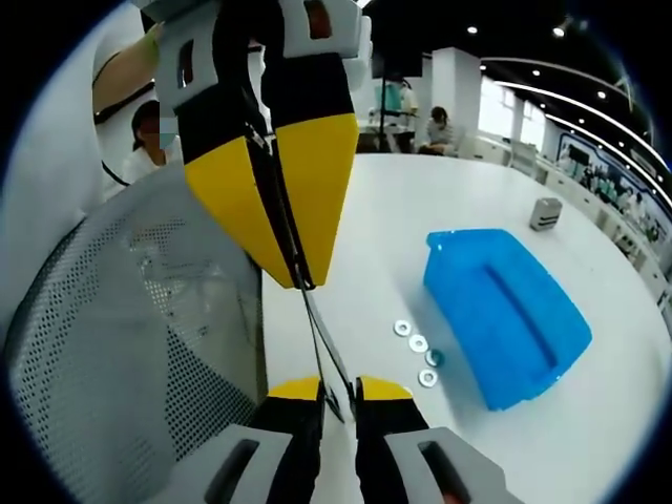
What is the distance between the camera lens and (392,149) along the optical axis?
206.3 centimetres

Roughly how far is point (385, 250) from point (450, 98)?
4067 millimetres

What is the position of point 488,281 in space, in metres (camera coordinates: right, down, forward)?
(0.171, 0.014, 0.212)

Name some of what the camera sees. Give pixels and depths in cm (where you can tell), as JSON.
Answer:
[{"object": "washers", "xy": [419, 342], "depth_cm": 16.7}, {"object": "blue container", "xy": [504, 305], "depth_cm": 18.6}, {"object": "tweezers", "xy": [328, 339]}]

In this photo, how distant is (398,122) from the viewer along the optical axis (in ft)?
5.949

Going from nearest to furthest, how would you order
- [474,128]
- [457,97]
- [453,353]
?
[453,353] < [457,97] < [474,128]

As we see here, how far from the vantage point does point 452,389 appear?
134 millimetres

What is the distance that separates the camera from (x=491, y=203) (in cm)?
39.6

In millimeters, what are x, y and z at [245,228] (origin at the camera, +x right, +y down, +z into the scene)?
(-24, -11, 54)

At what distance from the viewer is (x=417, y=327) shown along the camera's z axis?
0.180 metres

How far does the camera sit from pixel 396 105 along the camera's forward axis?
1.415 metres

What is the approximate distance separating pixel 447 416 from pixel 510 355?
6.2 cm

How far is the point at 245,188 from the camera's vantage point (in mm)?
50

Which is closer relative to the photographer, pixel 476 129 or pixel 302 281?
pixel 302 281

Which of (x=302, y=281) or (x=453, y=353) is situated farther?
(x=453, y=353)

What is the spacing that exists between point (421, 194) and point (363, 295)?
0.292 m

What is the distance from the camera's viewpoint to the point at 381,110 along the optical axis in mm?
1458

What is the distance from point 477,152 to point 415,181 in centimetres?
347.2
